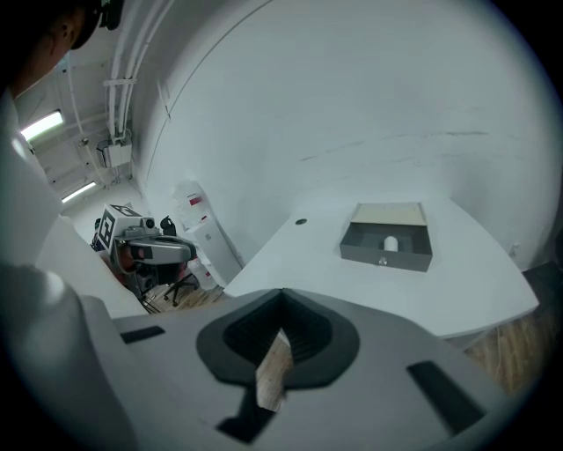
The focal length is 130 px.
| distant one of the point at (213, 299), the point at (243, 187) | The point at (213, 299). |
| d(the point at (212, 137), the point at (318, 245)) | 1.060 m. |
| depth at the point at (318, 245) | 0.477 m. |
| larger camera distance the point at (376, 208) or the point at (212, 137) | The point at (212, 137). |
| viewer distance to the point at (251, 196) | 0.941 m. |
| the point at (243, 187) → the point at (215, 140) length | 0.434 m. |
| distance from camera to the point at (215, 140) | 0.844 m. |
